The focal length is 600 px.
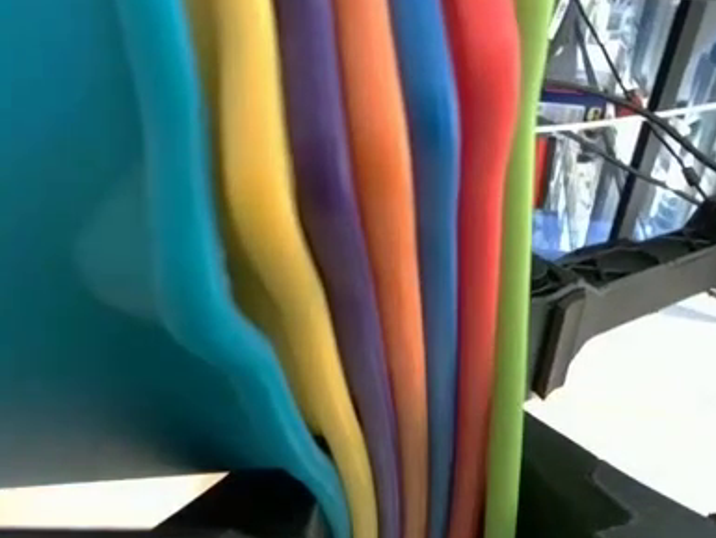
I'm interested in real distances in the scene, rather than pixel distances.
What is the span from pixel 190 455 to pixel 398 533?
0.030m

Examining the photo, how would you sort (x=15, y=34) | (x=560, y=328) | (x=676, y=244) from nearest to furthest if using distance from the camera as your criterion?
(x=15, y=34)
(x=560, y=328)
(x=676, y=244)

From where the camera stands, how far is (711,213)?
1.504 feet

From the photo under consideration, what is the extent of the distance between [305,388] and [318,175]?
2.5 cm

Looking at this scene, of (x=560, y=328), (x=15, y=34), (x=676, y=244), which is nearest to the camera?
(x=15, y=34)

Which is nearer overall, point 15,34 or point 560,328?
point 15,34

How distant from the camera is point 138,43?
0.056 metres

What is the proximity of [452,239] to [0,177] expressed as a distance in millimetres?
50

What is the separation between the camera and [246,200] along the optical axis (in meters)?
0.063

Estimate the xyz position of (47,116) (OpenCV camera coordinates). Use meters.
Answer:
(-0.032, -0.015, 0.061)

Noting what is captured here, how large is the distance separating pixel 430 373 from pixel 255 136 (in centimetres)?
3.6

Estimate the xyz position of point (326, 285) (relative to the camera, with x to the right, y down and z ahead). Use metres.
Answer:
(-0.004, 0.002, 0.070)

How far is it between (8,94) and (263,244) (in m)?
0.030

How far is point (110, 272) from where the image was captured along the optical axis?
0.067 m

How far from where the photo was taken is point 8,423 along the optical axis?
0.079 m

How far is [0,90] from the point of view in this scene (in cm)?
6.0

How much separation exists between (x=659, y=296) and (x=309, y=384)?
1.286 feet

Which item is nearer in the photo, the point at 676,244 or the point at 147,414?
the point at 147,414

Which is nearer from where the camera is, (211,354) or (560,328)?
(211,354)

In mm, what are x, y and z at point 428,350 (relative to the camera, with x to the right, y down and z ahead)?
(9, 10, 75)

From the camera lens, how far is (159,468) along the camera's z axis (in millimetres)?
83

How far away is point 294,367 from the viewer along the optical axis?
0.232 feet

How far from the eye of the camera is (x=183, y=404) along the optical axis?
0.074 m
